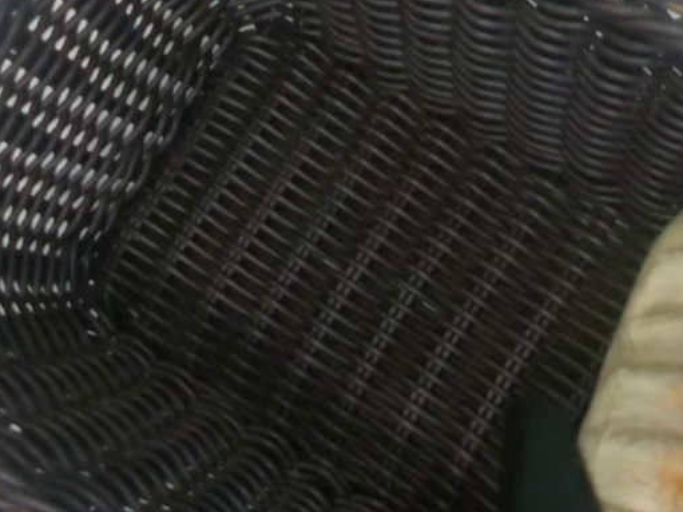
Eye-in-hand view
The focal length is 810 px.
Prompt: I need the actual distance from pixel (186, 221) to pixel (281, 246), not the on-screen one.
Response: 40 mm.

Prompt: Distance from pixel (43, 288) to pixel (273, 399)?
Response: 94 mm.

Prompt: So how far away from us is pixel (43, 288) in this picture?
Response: 301 mm.

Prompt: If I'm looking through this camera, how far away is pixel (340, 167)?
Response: 299 mm.

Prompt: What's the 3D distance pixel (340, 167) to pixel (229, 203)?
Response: 45 mm.

